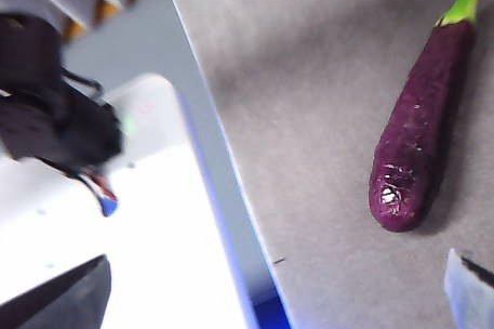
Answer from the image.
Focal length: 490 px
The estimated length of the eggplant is 6 inches.
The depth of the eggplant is 12 inches.
